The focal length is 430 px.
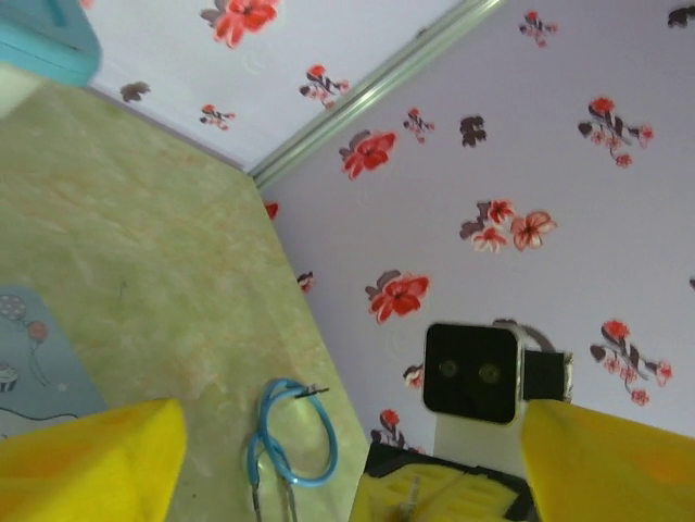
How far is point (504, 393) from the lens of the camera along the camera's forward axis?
0.178m

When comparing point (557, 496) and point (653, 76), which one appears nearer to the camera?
point (557, 496)

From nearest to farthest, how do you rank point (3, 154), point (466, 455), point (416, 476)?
point (416, 476) < point (466, 455) < point (3, 154)

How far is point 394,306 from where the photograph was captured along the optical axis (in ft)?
2.452

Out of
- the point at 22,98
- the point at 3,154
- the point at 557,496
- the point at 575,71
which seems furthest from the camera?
the point at 575,71

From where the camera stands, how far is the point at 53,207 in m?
0.408

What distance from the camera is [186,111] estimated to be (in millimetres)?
680

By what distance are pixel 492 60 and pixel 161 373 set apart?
2.306 ft

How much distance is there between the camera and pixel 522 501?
133 millimetres

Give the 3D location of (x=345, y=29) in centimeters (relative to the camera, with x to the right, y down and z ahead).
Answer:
(-0.3, -37.1, 68.2)

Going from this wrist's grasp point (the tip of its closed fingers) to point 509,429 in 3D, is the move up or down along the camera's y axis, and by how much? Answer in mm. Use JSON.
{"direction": "down", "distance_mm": 40}

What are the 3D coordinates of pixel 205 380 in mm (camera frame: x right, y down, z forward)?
(-150, 126, 450)

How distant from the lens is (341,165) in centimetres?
83.1

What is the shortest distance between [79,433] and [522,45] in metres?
0.824

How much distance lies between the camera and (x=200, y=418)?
0.416 metres

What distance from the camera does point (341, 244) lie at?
808 mm

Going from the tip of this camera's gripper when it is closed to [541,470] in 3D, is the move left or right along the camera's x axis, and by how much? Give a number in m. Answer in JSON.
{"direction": "right", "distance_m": 0.038}

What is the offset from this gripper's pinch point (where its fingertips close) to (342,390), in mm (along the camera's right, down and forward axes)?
(-9, 179, 588)

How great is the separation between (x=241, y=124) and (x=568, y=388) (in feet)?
2.320

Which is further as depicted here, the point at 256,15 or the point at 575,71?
the point at 575,71

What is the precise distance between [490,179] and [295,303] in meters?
0.383

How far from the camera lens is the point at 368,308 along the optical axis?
767 mm

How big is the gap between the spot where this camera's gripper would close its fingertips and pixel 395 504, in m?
0.046

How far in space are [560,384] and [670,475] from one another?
0.119m

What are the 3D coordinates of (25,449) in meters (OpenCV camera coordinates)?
(-0.052, 0.031, 0.068)

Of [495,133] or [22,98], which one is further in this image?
[495,133]

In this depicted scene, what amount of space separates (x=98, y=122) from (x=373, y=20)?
44.5 cm
